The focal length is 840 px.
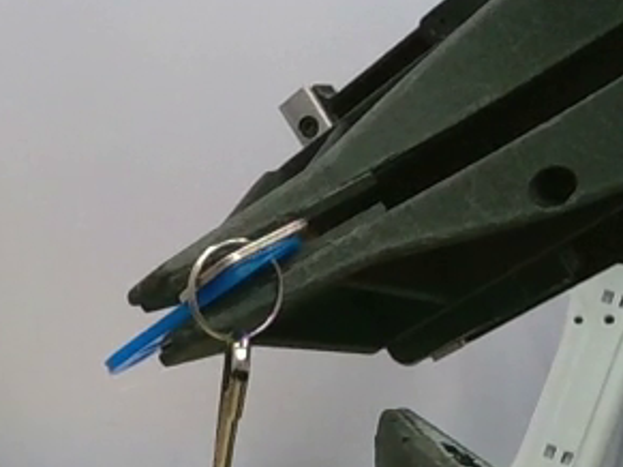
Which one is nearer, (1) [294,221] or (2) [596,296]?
(1) [294,221]

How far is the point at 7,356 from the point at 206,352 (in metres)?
0.65

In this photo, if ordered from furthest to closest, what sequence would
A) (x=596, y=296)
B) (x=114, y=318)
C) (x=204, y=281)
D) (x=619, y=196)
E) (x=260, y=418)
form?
(x=260, y=418), (x=114, y=318), (x=596, y=296), (x=619, y=196), (x=204, y=281)

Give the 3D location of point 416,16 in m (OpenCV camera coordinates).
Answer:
(0.085, -0.180, 0.721)

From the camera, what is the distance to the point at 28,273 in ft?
2.38

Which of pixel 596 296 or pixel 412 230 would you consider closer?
pixel 412 230

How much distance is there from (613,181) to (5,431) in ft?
2.37

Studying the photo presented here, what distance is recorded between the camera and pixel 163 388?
2.540 feet

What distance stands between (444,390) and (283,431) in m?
0.16

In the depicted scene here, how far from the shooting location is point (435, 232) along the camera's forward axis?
159 mm

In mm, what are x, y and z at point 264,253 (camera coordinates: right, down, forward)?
(-9, 4, 152)

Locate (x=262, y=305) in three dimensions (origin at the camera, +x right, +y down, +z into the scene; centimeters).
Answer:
(-0.9, 1.3, 15.1)

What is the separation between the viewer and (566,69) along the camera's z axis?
170 mm

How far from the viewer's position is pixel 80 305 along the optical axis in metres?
0.74

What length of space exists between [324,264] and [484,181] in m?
0.03

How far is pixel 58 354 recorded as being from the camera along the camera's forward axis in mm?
750

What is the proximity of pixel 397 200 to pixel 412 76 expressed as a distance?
25mm

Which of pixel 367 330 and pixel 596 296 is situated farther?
pixel 596 296

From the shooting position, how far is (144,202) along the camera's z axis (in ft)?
2.38

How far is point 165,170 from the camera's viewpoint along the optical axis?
0.72 m

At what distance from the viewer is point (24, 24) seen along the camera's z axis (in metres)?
0.67

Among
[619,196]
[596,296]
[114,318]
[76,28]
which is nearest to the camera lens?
[619,196]

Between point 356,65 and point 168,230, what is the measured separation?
21.5 cm
